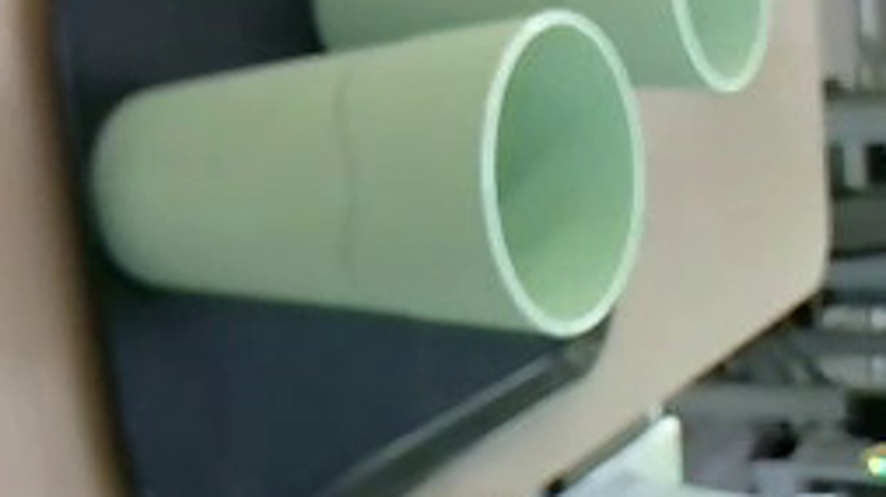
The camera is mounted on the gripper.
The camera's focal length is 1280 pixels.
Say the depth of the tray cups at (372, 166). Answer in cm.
It's 32.0 cm away.
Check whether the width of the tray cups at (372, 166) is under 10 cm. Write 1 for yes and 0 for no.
1
